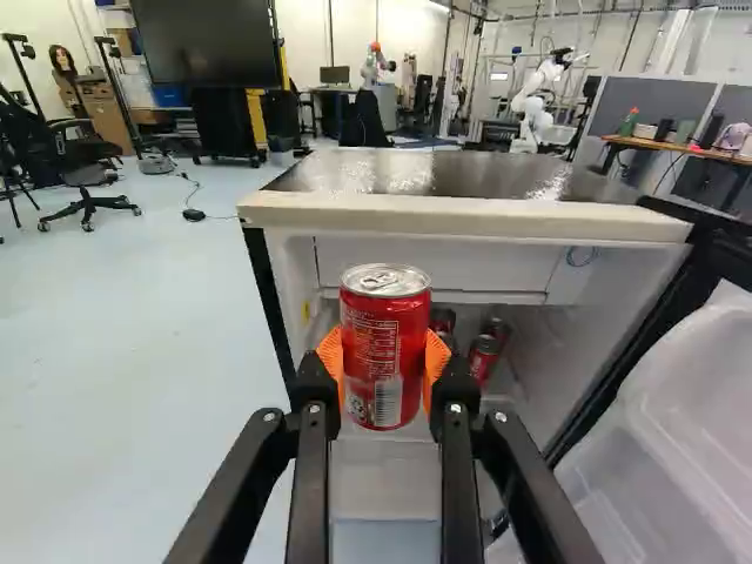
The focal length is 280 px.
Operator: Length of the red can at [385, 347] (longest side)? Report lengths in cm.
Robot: 10.4 centimeters
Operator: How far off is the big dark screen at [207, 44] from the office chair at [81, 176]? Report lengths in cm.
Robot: 214.8 centimeters
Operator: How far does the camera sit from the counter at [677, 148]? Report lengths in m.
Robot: 2.035 meters
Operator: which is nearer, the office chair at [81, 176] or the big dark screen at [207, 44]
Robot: The office chair
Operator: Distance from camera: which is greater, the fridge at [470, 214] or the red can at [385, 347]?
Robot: The fridge
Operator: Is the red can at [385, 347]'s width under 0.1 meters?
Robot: Yes
